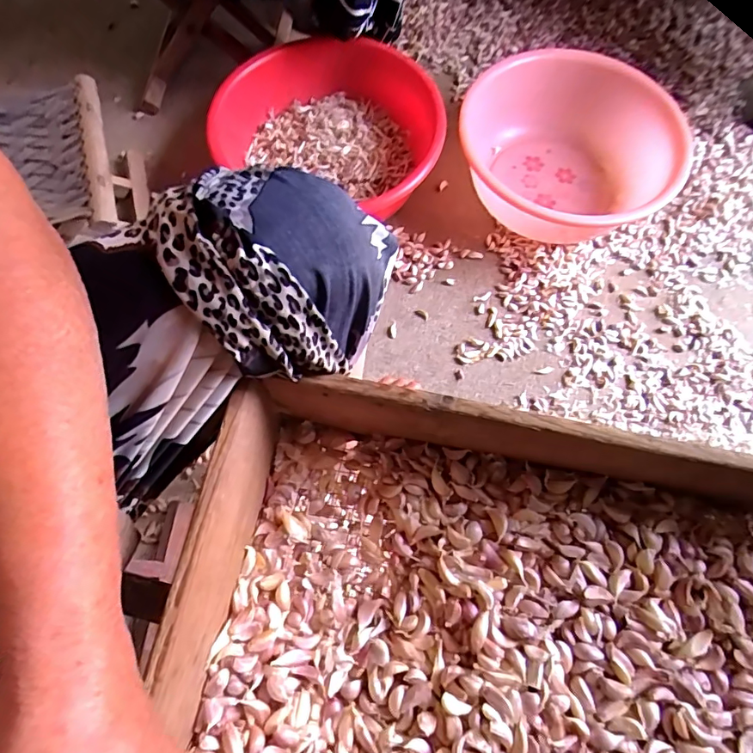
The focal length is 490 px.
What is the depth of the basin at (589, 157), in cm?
81.7
